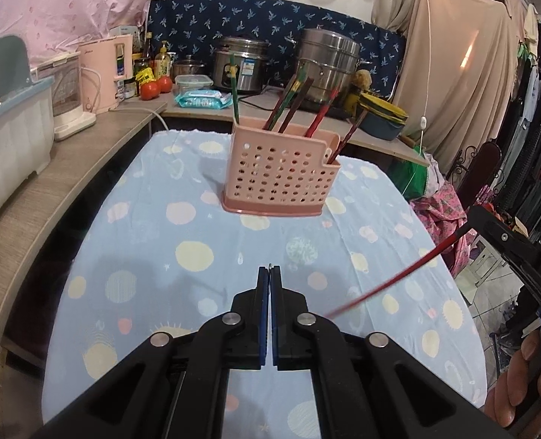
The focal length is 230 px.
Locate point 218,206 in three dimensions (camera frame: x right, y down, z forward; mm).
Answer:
(-88, -22, 386)

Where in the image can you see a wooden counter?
(23, 209)

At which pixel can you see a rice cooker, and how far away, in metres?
(244, 66), 0.819 metres

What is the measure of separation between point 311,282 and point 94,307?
0.296m

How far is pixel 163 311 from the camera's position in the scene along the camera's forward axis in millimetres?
239

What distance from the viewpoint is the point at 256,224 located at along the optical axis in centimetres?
37.8

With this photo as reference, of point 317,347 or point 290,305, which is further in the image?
point 290,305

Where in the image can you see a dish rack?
(1, 126)

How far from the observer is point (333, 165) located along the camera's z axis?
36.8 centimetres

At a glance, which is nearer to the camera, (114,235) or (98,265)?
(98,265)

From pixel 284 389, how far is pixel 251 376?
3.9cm

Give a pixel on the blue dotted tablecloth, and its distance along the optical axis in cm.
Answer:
(178,232), 32.8 cm

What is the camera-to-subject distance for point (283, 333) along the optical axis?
0.076 metres

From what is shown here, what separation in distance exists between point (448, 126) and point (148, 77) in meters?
1.677

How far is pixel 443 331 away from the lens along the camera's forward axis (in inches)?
11.00

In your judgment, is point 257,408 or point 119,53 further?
point 119,53

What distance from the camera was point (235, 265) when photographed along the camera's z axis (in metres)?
0.313

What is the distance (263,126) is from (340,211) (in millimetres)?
227

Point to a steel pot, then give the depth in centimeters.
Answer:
(328,70), 76.8 centimeters

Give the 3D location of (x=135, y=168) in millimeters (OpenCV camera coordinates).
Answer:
(-281, -105, 417)

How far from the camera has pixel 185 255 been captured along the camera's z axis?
11.95 inches

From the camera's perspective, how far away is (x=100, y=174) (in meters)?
0.393

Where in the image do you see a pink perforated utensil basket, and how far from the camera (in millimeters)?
(279, 173), 352 millimeters
